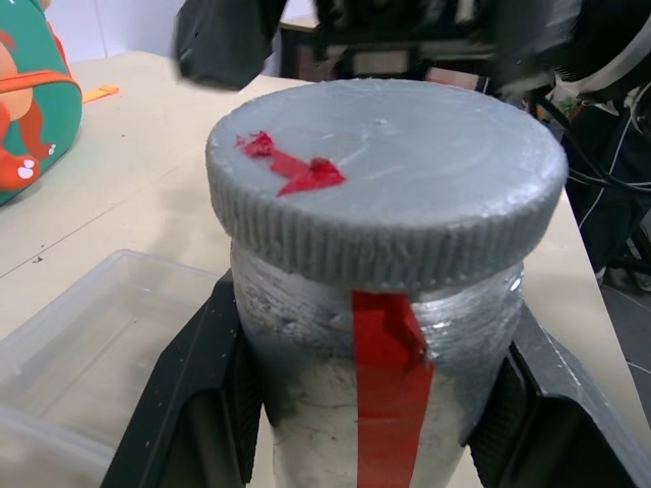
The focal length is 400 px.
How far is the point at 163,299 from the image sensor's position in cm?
25.1

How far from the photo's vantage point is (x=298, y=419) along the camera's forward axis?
65 mm

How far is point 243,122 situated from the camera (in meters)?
0.064

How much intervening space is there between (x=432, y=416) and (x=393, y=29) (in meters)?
0.115

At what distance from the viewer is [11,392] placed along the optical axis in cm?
19.5

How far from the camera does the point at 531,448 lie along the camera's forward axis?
6.2cm

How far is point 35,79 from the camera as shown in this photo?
0.317m

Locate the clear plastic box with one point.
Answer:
(121, 266)

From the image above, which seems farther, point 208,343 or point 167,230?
point 167,230

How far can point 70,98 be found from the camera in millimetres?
360

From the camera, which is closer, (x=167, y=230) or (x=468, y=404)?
(x=468, y=404)

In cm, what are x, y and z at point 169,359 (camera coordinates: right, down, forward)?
(-2.5, 1.8, 6.3)

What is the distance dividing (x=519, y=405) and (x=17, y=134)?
38.2 centimetres

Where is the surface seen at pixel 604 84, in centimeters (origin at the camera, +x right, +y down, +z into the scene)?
(16.4, -9.5, 23.1)

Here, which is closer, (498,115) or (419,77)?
(498,115)

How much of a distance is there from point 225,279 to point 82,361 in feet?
0.596

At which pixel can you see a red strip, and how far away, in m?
[390,408], 0.058 m

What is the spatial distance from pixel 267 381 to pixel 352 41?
0.111 metres

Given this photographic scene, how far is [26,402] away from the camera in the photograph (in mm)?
192

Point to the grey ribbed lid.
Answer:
[388,183]
